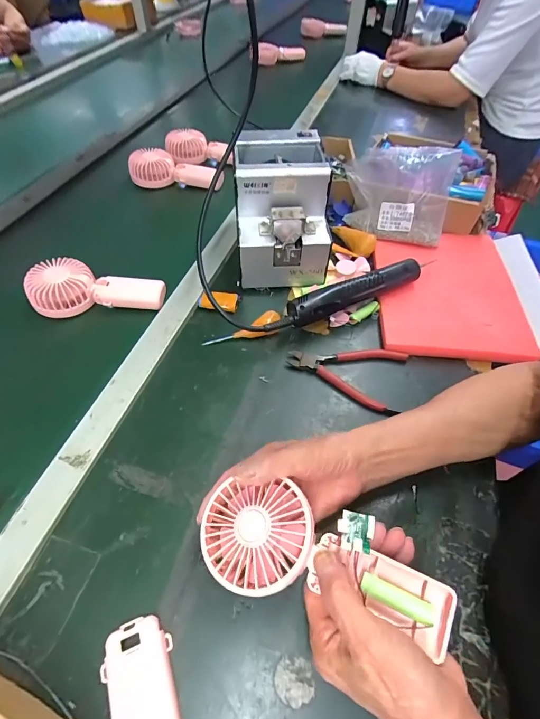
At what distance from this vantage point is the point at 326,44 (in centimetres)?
116.1

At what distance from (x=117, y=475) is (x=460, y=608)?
0.337 m

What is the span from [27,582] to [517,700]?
385 mm

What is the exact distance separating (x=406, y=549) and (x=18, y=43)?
5.604ft

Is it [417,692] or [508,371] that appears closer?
[417,692]

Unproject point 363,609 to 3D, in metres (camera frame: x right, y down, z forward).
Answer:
(0.059, 0.159, 0.228)

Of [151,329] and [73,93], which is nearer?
[151,329]

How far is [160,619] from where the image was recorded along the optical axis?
29.7 cm

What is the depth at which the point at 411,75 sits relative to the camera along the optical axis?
89.9cm

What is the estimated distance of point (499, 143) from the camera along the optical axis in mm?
912

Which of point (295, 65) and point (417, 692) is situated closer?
point (417, 692)

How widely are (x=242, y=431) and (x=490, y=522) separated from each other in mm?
261

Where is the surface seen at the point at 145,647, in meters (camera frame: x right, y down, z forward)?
(-0.096, 0.222, 0.276)

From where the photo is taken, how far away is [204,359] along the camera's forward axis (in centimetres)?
45.9

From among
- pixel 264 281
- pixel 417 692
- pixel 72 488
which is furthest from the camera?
pixel 264 281

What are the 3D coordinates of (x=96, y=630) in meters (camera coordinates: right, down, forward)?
(-0.141, 0.221, 0.293)

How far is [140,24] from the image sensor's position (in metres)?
1.247

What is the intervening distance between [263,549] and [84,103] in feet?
6.314

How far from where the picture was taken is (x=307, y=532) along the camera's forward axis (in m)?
0.268

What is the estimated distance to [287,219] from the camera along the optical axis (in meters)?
0.465

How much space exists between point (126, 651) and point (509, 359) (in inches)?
19.59

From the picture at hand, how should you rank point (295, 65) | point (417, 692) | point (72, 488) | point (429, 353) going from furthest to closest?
point (295, 65), point (429, 353), point (72, 488), point (417, 692)

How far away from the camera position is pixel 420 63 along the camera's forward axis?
104.1cm
